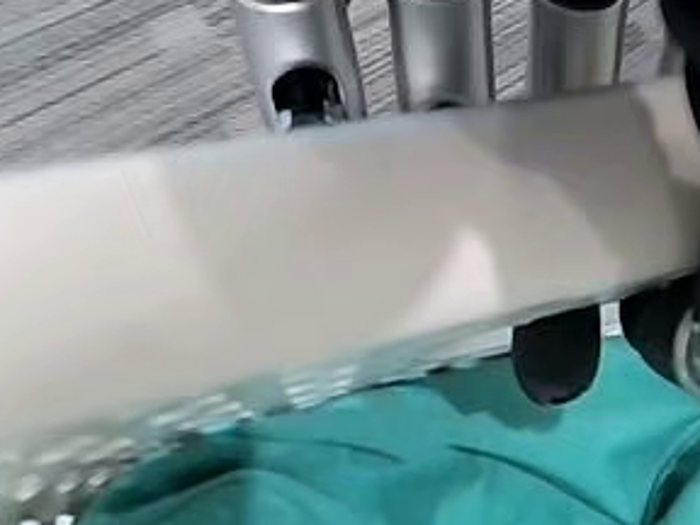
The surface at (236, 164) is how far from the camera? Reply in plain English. Estimated at 8.0 cm.
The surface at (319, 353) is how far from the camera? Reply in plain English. Estimated at 8.4 cm.
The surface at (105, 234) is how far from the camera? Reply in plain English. Estimated at 7.8 cm.
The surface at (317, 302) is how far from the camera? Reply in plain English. Estimated at 8.2 cm.
